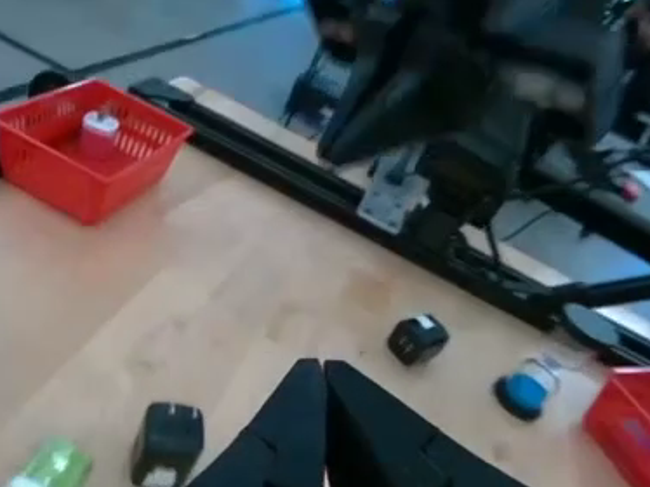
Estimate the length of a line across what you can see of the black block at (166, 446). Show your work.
Physical span: about 3.4 cm
Edges: (136, 441), (199, 453)
Apparent span = sqrt((199 - 136)^2 + (453 - 441)^2) = 64 px
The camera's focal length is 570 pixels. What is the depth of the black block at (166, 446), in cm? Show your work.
Depth = focal length * physical span / apparent span = 570 * 3.4 / 64 = 30.3 cm
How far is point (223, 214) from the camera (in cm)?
55.1
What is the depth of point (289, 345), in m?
0.44
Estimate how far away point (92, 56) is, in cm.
291.9
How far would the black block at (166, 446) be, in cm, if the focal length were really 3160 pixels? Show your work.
Depth = focal length * physical span / apparent span = 3160 * 3.4 / 64 = 167.9 cm
